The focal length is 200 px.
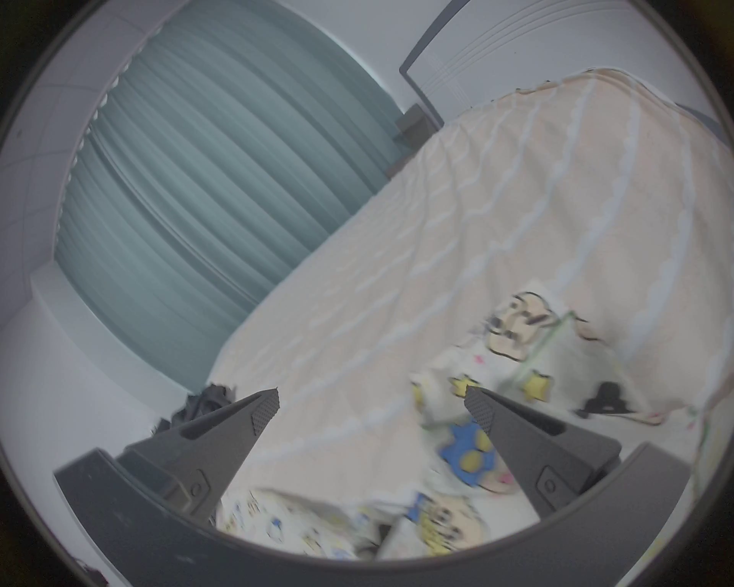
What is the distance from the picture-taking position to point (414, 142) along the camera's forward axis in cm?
109.0

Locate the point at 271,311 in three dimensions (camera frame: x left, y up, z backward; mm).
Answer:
(408, -81, -795)

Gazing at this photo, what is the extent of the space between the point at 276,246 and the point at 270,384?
1.129 m

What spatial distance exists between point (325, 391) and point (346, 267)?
317mm

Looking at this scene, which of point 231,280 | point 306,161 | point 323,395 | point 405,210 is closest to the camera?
point 323,395

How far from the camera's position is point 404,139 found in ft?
3.769

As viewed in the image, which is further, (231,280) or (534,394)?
(231,280)

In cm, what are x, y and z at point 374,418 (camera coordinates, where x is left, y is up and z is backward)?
(-0.7, -11.9, -16.8)

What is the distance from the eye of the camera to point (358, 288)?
371 mm

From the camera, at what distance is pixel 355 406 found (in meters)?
0.192

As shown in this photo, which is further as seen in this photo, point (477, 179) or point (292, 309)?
point (292, 309)

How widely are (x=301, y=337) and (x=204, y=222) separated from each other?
1.303 meters

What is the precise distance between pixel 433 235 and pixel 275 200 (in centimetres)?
120.9

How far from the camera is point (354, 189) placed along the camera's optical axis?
123.4 cm

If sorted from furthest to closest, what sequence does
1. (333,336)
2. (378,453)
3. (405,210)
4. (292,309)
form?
1. (292,309)
2. (405,210)
3. (333,336)
4. (378,453)

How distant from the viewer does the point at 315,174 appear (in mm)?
1135

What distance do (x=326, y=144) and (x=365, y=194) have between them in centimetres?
41.8

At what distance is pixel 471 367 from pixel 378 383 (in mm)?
96

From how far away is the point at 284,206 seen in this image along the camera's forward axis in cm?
117.5

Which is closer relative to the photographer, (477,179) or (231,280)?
(477,179)

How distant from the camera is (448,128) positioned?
0.419 m

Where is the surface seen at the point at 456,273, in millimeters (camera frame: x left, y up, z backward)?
(-102, 22, -213)

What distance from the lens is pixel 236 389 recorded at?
19.19 inches
